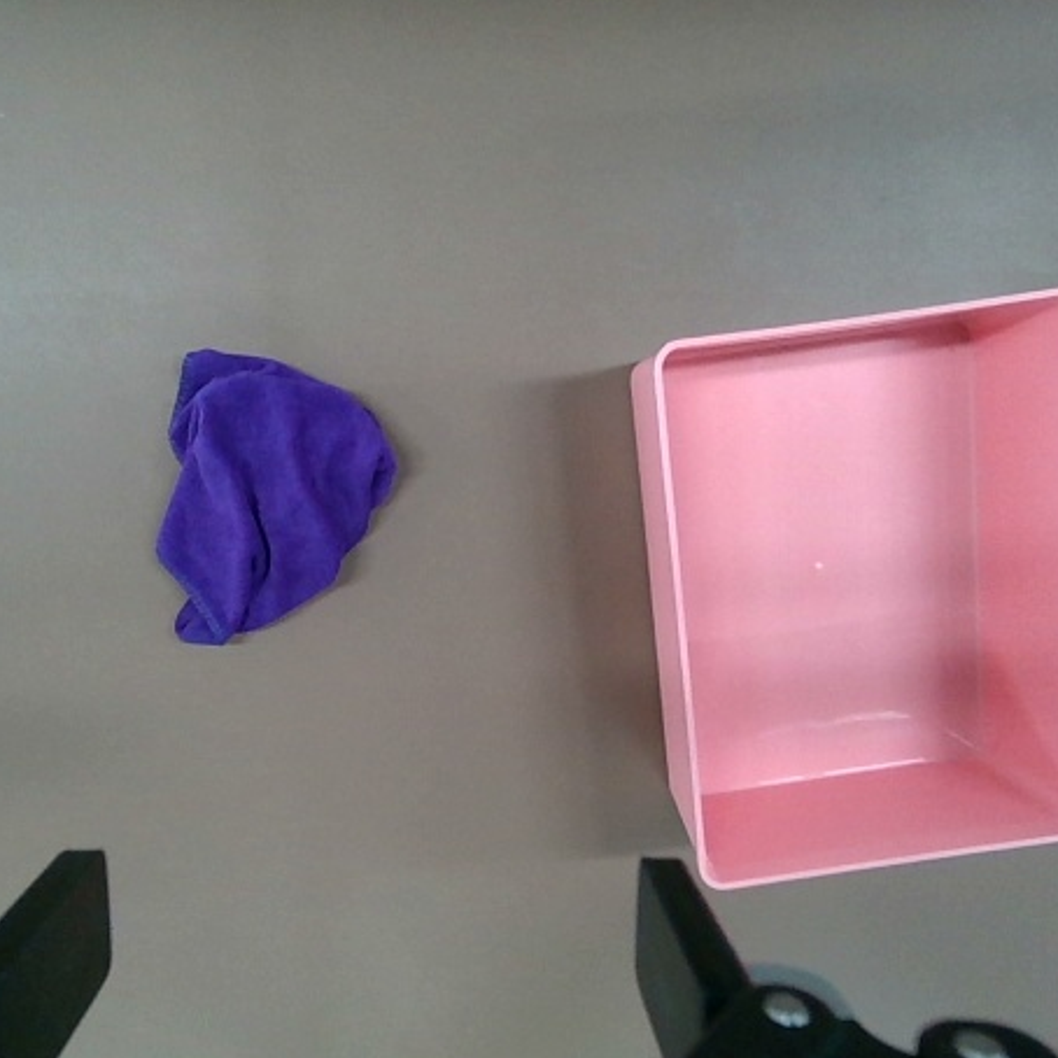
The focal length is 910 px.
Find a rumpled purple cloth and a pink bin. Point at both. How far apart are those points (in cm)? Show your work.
Rumpled purple cloth: pixel (269, 523), depth: about 56.1 cm
Pink bin: pixel (669, 616), depth: about 54.5 cm
Difference across the image: about 25.1 cm
Depth difference = 56.1 - 54.5 = 1.6 cm
Straight-line distance = sqrt(difference across the image^2 + depth difference^2) = sqrt(25.1^2 + 1.6^2) = 25.2 cm
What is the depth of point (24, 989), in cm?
11.9
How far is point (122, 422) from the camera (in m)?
0.58
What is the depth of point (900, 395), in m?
0.58
